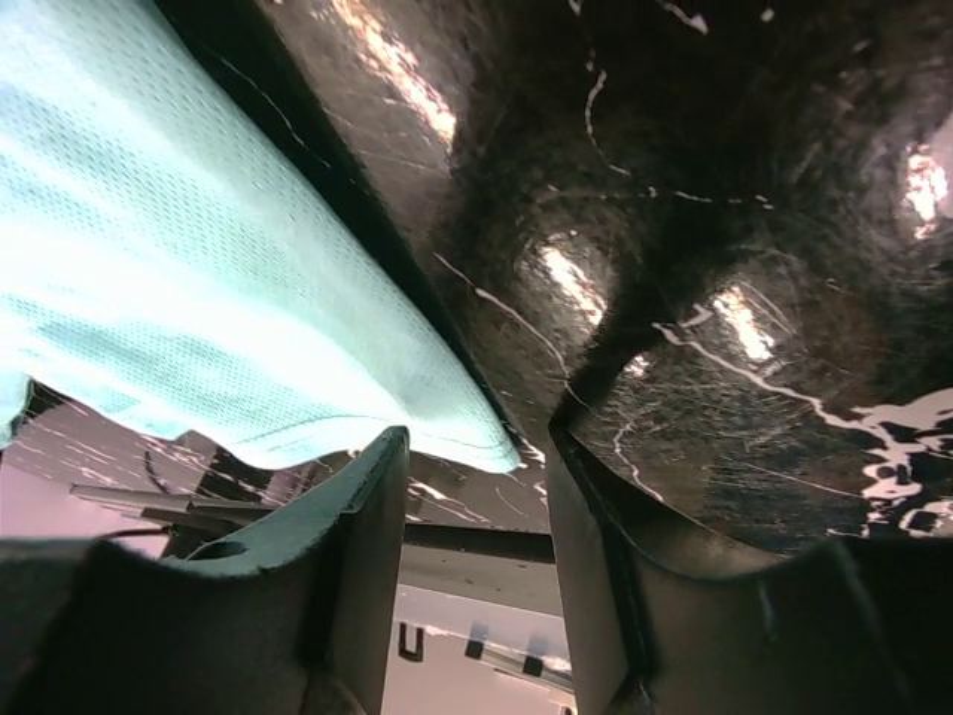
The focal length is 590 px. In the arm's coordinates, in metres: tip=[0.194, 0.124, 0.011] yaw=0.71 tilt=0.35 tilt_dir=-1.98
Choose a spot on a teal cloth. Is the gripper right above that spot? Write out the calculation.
Teal cloth: at (186, 289)
Where the gripper would land: (477, 434)
Offset right in the image ≈ -0.063 m
Offset up in the image ≈ 0.040 m
Image right, in the arm's axes = (cos(yaw), sin(yaw)) = (cos(0.71), sin(0.71)) = (0.758, 0.652)
Image up, in the arm's axes = (-sin(yaw), cos(yaw)) = (-0.652, 0.758)
Move = offset right · image right + offset up · image up = -0.063 · (0.758, 0.652) + 0.040 · (-0.652, 0.758) = (-0.074, -0.011) m
New position = tip + move = (0.194, 0.124) + (-0.074, -0.011) = (0.120, 0.113) m
Length of the move = √((-0.074)² + (-0.011)²) = 0.075 m
Lined up (within 0.02 m)? 0.075 ≥ 0.02, so no
